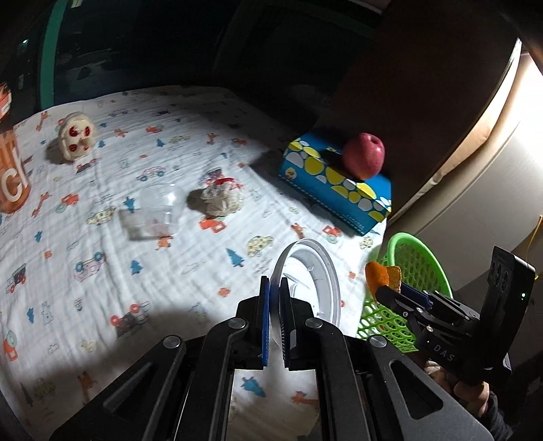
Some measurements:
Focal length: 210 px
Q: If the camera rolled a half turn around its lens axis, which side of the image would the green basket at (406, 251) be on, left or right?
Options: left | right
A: left
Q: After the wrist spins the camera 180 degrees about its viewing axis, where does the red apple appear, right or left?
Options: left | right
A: left
